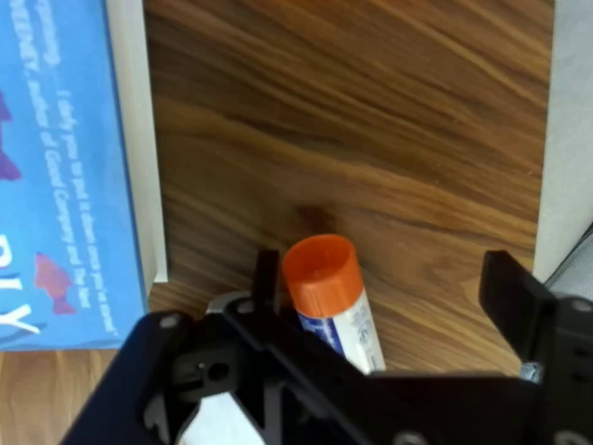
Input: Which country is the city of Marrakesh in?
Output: Marrakesh is in Morocco.
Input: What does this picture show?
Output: A close-up view of a brown wood-grain surface with a blue book, a white tube with an orange cap, and black gripper fingers at the bottom.
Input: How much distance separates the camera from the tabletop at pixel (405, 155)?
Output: 0.149 meters
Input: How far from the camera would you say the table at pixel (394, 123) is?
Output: 0.142 meters
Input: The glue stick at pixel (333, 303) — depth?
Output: 0.140 meters
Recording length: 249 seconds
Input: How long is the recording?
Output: 249 seconds.
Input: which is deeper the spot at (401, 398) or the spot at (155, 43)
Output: the spot at (155, 43)
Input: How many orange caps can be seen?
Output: Just one.
